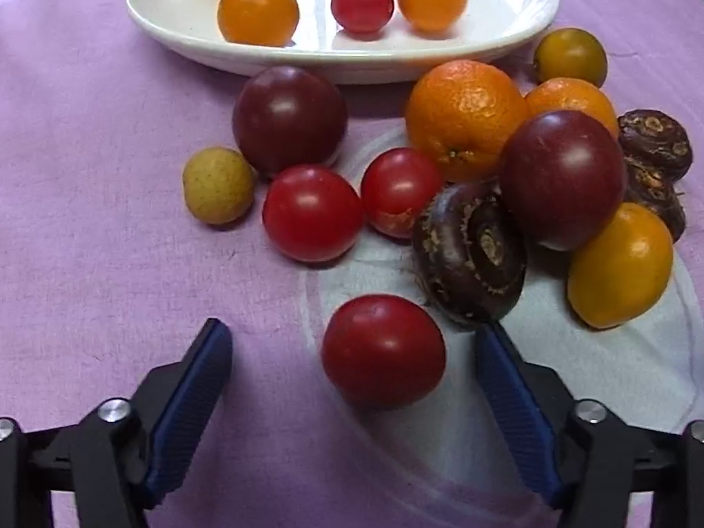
The real-world width of the red tomato at pixel <314, 218> is close to 29 mm.
The distance separating the red tomato at pixel <314, 218> and the tangerine at pixel <463, 109> is roughly 60 mm.
